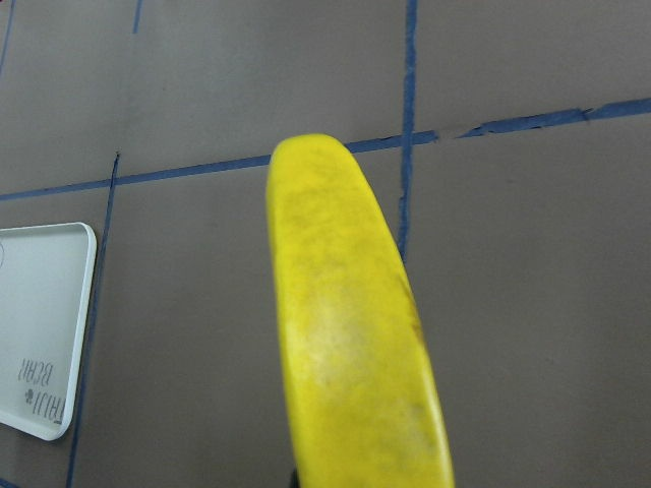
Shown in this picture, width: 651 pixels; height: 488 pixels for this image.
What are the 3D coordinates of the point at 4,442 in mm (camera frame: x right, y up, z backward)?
(-435, -271, -631)

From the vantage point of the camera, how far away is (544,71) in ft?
1.104

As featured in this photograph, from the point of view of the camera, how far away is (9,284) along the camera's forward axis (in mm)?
697

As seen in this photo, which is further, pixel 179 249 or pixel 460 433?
pixel 179 249

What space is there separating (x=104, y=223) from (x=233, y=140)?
8.83 inches

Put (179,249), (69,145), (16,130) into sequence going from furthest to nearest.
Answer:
(16,130)
(69,145)
(179,249)

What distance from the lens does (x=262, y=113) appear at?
0.478 m

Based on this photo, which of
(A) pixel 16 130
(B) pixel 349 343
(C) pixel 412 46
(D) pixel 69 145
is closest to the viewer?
(B) pixel 349 343

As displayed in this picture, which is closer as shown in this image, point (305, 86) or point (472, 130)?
point (472, 130)

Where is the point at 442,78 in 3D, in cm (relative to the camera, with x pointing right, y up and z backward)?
(9.3, 13.2, -37.8)

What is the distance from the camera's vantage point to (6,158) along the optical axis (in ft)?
2.541

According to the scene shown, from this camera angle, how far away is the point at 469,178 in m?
0.353

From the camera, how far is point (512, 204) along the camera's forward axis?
13.11 inches

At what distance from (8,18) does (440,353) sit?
0.996m

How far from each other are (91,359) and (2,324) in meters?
0.231

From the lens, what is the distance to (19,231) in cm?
69.8

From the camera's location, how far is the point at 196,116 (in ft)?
1.748

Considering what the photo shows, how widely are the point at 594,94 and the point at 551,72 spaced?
0.034 m

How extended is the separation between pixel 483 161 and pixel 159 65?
0.435 metres

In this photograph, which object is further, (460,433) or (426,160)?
(426,160)

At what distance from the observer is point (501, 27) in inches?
14.11

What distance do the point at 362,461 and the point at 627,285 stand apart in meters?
0.258

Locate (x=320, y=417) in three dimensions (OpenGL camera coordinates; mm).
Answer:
(-1, -40, -109)
